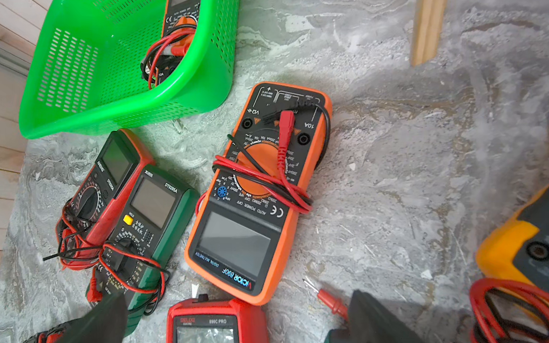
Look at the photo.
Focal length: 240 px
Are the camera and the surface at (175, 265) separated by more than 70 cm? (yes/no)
No

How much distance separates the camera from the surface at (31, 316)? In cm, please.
36.3

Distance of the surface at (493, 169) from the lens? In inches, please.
7.4

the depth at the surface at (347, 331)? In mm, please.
178

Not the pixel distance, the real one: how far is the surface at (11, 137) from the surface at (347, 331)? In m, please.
0.827

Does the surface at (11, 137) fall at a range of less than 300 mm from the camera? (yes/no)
No

